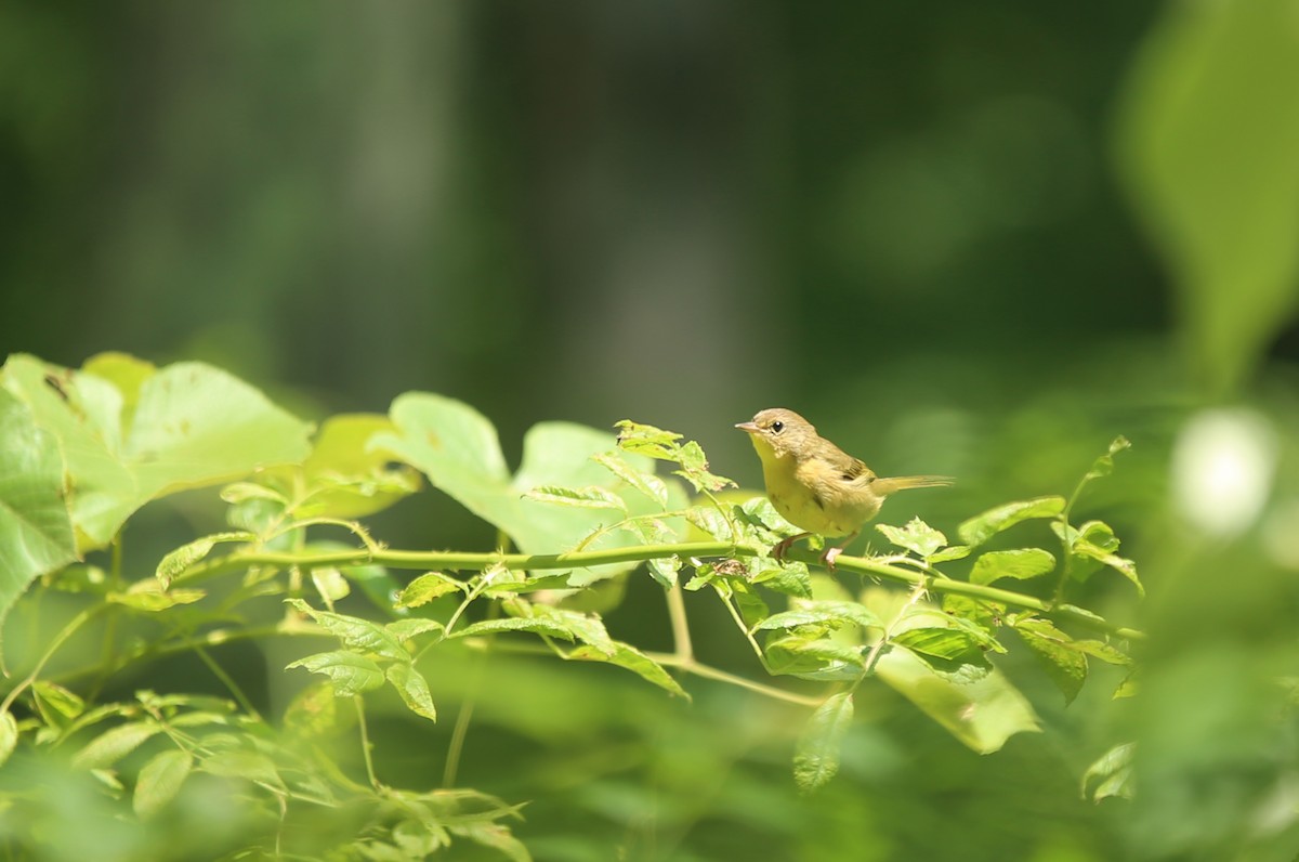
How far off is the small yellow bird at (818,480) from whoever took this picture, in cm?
106 centimetres

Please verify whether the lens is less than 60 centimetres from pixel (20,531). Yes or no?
No

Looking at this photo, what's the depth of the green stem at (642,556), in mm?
786 millimetres

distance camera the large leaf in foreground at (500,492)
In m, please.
1.01 metres

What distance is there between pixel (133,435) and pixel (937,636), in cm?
47 centimetres

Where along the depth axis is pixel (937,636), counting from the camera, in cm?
77 centimetres

